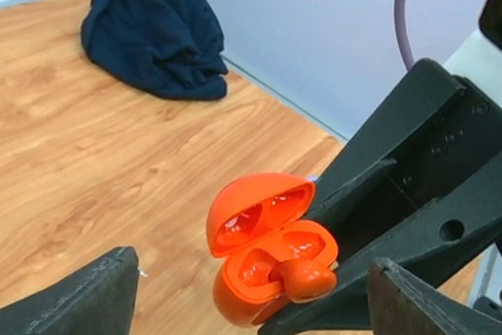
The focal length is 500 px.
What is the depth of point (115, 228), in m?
0.48
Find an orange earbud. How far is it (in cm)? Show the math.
Pixel: (307, 279)
Edges: (289, 260), (320, 296)
Span in pixels = √((320 − 289)² + (296 − 260)²) = 48 px
Actual span ≈ 1.6 cm
Depth = focal length × actual span ÷ span in pixels = 500 × 1.6 ÷ 48 = 16.7 cm
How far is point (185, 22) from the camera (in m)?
0.67
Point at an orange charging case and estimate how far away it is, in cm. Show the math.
Pixel: (275, 251)
Edges: (240, 178), (287, 303)
Span in pixels = √((287 − 240)² + (303 − 178)²) = 134 px
Actual span ≈ 4.5 cm
Depth = focal length × actual span ÷ span in pixels = 500 × 4.5 ÷ 134 = 16.8 cm
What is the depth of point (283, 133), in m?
0.69
